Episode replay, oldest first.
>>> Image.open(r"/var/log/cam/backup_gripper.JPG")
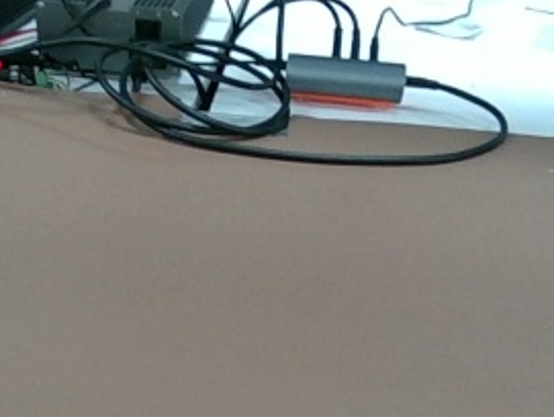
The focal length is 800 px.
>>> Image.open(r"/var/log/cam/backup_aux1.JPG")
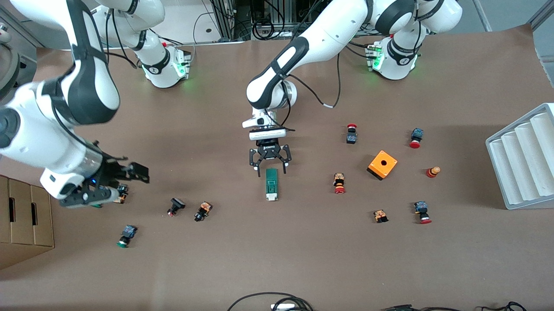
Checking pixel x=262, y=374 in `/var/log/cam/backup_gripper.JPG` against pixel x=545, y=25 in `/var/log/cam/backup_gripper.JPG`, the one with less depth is pixel x=262, y=374 in `/var/log/cam/backup_gripper.JPG`.
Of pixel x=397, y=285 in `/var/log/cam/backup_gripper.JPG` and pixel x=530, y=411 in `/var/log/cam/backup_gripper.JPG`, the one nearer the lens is pixel x=530, y=411 in `/var/log/cam/backup_gripper.JPG`.
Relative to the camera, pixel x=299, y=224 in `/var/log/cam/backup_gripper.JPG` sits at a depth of 45.7 cm.
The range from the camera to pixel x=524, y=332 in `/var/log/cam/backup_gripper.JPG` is 38.3 cm.
